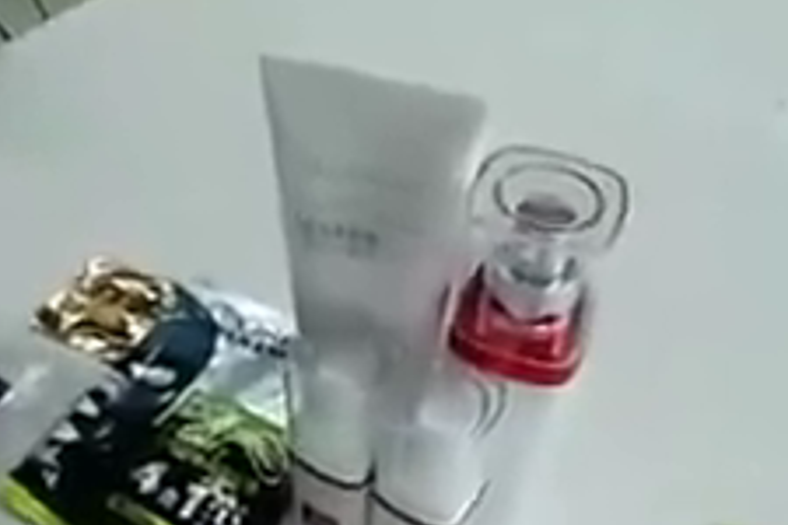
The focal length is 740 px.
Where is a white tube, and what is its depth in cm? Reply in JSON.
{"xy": [372, 152], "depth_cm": 18.4}
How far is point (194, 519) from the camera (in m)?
0.277
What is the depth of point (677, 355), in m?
0.331
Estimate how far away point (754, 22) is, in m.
0.654
